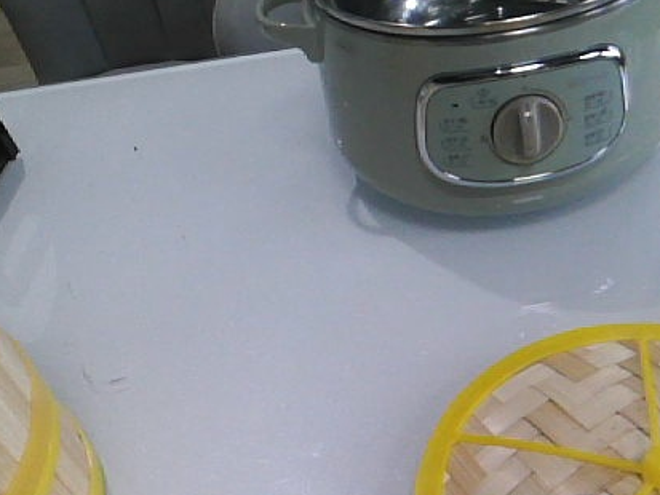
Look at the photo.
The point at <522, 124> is 9.3 cm above the table.
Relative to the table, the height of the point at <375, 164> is 5.0 cm.
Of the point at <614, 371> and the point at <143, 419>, the point at <614, 371> is higher.
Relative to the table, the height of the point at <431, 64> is 12.7 cm.
